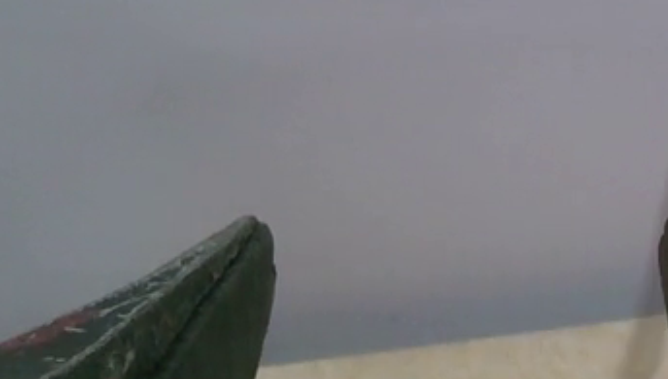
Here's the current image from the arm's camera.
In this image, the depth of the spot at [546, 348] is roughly 76.6 cm.
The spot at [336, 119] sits 73.2 cm from the camera.
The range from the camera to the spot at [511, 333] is 84.5 cm.
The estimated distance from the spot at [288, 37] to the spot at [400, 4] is 9.6 cm.
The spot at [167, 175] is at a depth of 74.5 cm.
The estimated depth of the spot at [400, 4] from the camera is 68.9 cm.
